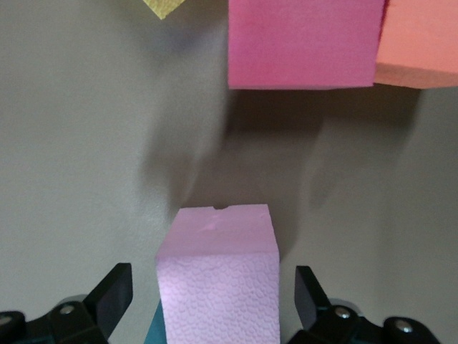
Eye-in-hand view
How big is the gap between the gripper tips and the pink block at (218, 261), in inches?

1.6 in.

